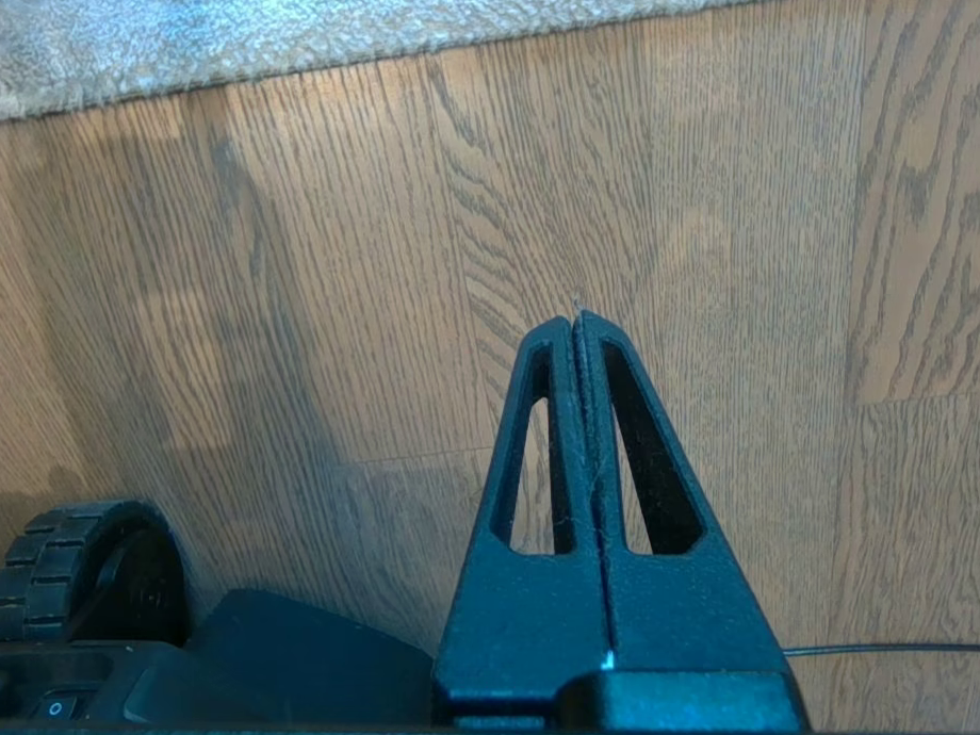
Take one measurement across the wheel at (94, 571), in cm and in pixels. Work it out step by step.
Real size ≈ 12.6 cm
Edge pixels: (0, 570), (182, 572)
Size in pixels = √((182 − 0)² + (572 − 570)²) = 182 px
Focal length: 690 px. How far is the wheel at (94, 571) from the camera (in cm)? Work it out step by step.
Depth = focal length × real size / size in pixels = 690 × 12.6 / 182 = 47.8 cm
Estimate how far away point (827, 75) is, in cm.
39.5
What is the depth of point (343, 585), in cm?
56.3
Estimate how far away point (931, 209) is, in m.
0.425
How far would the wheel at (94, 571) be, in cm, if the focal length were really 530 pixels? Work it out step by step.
Depth = focal length × real size / size in pixels = 530 × 12.6 / 182 = 36.7 cm
